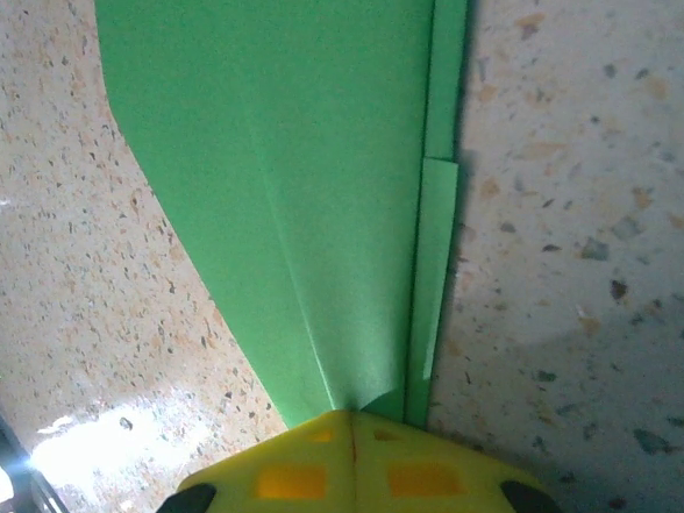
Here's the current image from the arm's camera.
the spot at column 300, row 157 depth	3.1 in.
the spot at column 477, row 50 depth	2.4 in.
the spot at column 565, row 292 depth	2.4 in.
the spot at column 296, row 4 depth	2.7 in.
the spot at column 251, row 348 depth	4.1 in.
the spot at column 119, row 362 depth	6.2 in.
